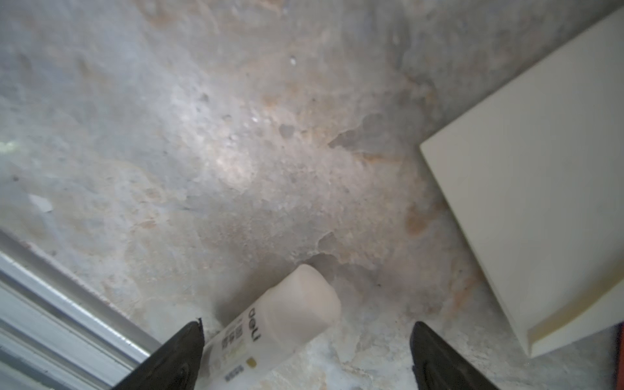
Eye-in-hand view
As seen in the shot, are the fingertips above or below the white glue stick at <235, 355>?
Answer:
above
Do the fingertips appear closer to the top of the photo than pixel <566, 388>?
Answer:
yes
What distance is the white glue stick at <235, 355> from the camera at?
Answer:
around 0.085 m
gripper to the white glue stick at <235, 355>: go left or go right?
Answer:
left
